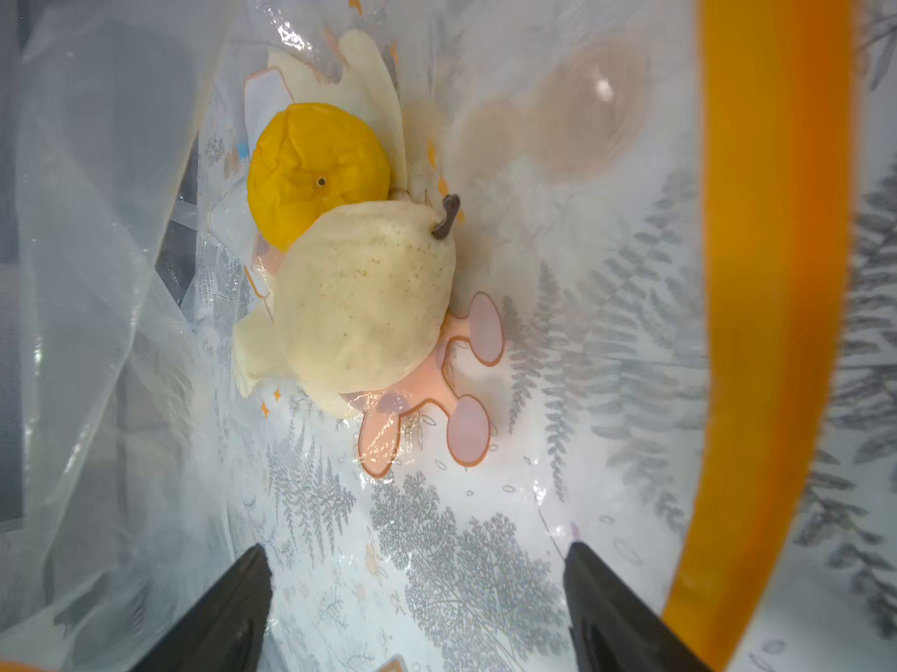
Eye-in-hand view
Input: Listing the orange near [308, 161] and the zip strip near [772, 297] by position from left to right, someone accidentally reversed the order. Which ended up first, the orange near [308, 161] or the zip strip near [772, 297]?
Options: the orange | the zip strip
Output: the zip strip
Input: Of the two upright gridlines in a rule-of-thirds overlay, which one, left or right, is more distant from the orange near [308, 161]?
Options: right | left
Output: right
Input: From the camera's view, which side of the gripper, right or left, is the same side the zip strip near [772, 297] is on?
Options: left | right
Output: right
Input: In a camera frame with z pointing forward, is the z-offset from the orange near [308, 161] to the zip strip near [772, 297] negative or positive?
Options: negative | positive
Output: negative
Input: Suppose a person claims the zip strip near [772, 297] is farther from the lens than the orange near [308, 161]. Is that person wrong or right?
Options: right | wrong
Output: wrong
